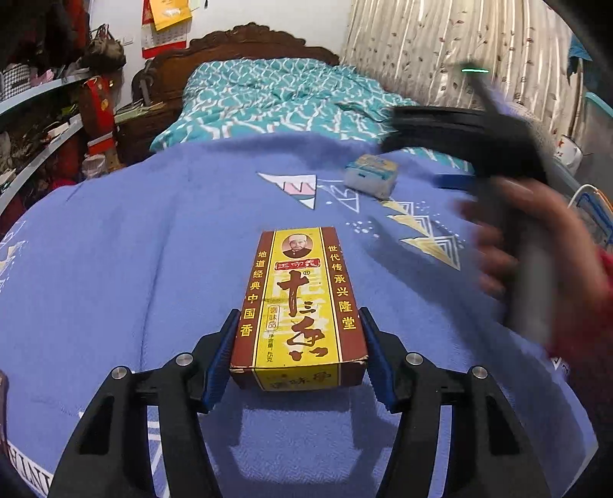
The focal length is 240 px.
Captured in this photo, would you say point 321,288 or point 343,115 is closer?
point 321,288

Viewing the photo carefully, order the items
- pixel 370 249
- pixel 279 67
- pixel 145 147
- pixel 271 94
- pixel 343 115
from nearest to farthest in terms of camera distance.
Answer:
pixel 370 249, pixel 343 115, pixel 271 94, pixel 145 147, pixel 279 67

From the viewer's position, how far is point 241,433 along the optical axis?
0.10 meters

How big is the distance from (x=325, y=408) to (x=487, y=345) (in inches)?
6.10

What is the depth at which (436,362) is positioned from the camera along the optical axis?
14.0 centimetres

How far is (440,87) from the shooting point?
1.03m

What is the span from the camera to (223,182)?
28.8cm

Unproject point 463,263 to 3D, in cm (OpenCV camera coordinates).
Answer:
(18.8, 0.7, 22.5)

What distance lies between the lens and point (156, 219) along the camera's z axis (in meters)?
0.22

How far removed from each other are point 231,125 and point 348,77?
1.68 m

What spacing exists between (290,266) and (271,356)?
0.06m

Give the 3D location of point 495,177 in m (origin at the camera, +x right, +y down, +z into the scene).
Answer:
(0.133, -0.055, 0.112)

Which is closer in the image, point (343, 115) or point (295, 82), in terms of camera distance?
point (343, 115)

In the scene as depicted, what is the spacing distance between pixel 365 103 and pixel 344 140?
2.433 feet

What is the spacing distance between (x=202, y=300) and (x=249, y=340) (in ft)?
0.26

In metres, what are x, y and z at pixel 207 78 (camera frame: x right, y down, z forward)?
(-0.649, -1.241, 1.182)

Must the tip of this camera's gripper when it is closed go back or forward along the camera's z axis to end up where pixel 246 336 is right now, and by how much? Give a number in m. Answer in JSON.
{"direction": "back", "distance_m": 0.031}

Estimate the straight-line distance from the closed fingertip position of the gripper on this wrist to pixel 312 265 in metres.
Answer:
0.03

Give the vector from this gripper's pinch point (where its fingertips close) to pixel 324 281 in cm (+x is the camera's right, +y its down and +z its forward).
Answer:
(1.3, -2.2, -0.4)

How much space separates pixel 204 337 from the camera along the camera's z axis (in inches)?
3.54

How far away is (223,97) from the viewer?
723 mm

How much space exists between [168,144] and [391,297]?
51.4 centimetres

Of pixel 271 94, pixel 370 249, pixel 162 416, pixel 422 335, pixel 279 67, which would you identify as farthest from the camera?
pixel 279 67

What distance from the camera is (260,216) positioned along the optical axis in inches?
9.47

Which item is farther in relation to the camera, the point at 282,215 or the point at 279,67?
the point at 279,67

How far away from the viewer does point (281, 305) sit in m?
0.11

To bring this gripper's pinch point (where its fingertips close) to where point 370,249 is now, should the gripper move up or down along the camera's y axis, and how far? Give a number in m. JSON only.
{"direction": "up", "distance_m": 0.043}
